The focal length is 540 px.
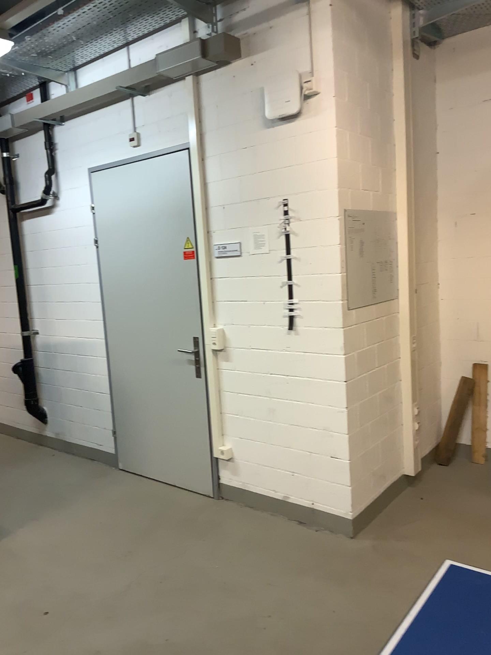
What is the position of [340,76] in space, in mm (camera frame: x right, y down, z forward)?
(498, -1265, 2826)

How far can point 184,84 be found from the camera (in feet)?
11.2

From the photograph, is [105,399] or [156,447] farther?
[105,399]

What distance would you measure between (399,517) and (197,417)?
1421 mm

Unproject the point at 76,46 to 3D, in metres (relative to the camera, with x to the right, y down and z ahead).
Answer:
(-1.09, -1.78, 3.52)

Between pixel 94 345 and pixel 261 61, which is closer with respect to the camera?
pixel 261 61

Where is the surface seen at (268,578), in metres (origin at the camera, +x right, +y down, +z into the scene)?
(0.12, 1.28, 2.69)

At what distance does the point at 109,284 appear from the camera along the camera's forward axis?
411 cm

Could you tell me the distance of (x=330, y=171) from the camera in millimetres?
2838

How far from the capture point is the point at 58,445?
16.1 feet

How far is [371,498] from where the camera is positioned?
327cm

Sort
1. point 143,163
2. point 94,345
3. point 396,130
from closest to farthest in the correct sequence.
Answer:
point 396,130 → point 143,163 → point 94,345

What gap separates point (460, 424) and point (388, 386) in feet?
3.56

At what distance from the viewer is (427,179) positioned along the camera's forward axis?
370 cm

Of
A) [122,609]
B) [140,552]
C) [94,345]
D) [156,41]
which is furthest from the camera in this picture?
[94,345]

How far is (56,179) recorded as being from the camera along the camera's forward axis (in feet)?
14.6

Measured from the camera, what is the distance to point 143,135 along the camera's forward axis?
3709 millimetres

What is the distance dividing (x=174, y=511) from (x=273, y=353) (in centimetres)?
124

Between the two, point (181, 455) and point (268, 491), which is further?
point (181, 455)

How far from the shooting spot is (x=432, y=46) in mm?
3727

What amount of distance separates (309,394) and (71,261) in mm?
2377

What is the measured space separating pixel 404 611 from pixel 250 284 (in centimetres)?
187

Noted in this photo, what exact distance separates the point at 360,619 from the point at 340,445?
2.89 ft
